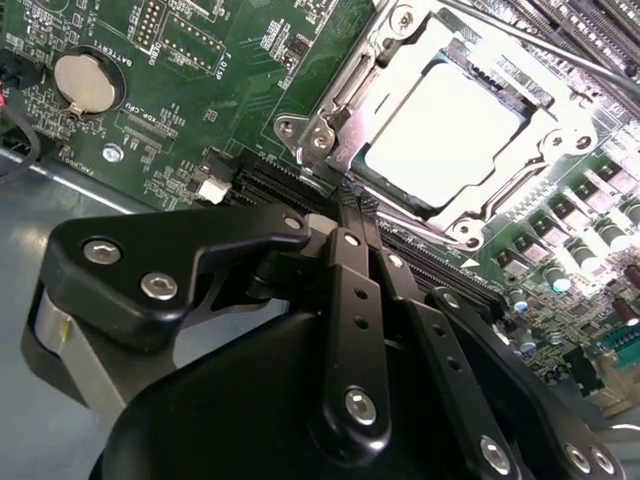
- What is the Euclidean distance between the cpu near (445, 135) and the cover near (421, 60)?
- Straight-line distance, the cpu near (445, 135) to the cover near (421, 60): 2.7 cm.
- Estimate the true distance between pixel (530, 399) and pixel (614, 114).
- As the crow flies, pixel (530, 399) to pixel (614, 114) is 11.0 cm.
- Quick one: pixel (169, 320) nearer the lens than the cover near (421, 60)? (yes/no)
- Yes
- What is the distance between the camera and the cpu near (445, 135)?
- The cpu near (445, 135) lies at roughly 13.7 cm from the camera.
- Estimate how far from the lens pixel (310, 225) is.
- Relative to the camera, pixel (310, 225) sits at a depth of 12.6 cm.
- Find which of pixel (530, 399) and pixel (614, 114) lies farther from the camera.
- Depth comparison of pixel (530, 399) and pixel (614, 114): the farther is pixel (614, 114).
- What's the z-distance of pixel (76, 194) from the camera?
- Pixel (76, 194) appears at a camera distance of 15.5 cm.
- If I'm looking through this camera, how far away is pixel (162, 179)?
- Along the camera's viewing axis, pixel (162, 179) is 16.1 cm out.
